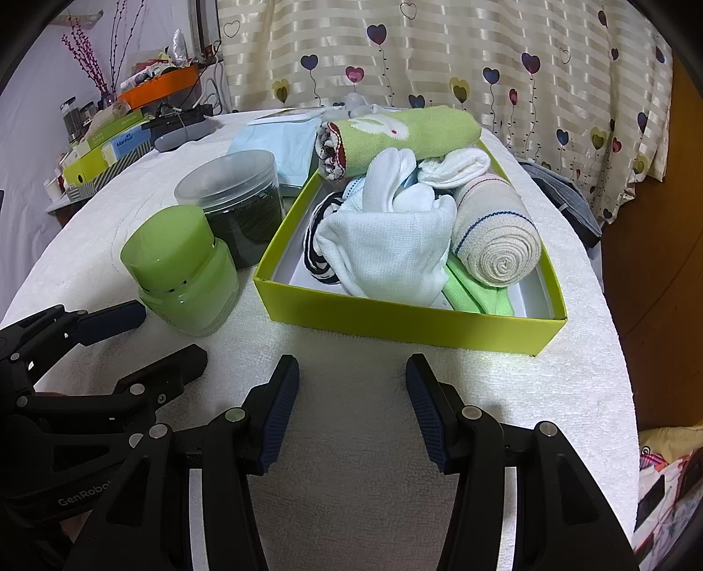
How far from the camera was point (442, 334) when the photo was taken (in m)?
0.119

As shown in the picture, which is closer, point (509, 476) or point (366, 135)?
point (509, 476)

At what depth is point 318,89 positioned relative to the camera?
1.839 feet

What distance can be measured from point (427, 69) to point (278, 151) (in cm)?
59.3

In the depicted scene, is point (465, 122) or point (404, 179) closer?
point (404, 179)

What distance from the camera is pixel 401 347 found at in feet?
0.427

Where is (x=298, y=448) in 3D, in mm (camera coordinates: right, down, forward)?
(-22, 66, 101)

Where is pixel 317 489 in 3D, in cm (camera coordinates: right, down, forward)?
(-1.3, 8.0, 8.9)

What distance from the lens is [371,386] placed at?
0.119 metres

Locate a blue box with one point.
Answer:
[128,144]

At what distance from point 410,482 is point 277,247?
0.129 m

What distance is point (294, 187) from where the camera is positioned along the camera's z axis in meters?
0.182

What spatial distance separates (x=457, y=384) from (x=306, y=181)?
164 millimetres

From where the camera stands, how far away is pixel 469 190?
0.429 ft

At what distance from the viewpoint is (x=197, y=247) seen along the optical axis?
11.1 centimetres

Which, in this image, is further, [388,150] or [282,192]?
[282,192]

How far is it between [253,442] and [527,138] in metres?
0.920

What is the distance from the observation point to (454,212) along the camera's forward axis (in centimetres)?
11.2
